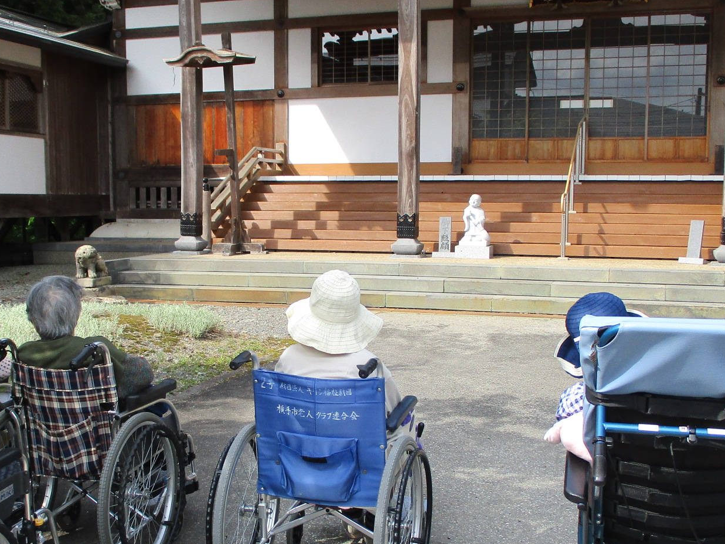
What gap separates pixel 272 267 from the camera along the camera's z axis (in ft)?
37.3

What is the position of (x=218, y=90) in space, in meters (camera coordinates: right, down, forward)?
(-2.69, -3.36, 15.97)

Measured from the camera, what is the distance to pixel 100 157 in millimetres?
16389

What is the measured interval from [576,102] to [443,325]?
21.7 feet

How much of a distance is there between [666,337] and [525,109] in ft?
41.1

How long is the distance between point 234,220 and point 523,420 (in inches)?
292

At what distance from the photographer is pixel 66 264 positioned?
48.4ft

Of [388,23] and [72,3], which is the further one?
[72,3]

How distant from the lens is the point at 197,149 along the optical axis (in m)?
12.4

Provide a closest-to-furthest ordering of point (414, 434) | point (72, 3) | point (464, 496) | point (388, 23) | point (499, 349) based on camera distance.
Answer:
point (414, 434) < point (464, 496) < point (499, 349) < point (388, 23) < point (72, 3)

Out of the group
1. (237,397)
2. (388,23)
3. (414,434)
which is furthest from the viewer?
(388,23)

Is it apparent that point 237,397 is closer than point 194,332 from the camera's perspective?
Yes

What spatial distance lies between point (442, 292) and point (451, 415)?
4.70 meters

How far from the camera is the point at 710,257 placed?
37.7 feet

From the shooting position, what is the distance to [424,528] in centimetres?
351

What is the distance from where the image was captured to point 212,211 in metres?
12.8

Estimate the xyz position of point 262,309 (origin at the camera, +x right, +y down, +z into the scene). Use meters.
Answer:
(-1.25, 0.46, 10.61)

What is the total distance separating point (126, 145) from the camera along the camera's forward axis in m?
16.4

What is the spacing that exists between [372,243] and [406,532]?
9590mm

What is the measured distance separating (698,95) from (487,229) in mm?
4435

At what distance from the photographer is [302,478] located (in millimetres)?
3218

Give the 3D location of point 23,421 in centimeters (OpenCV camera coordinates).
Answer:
(-136, 60, 335)
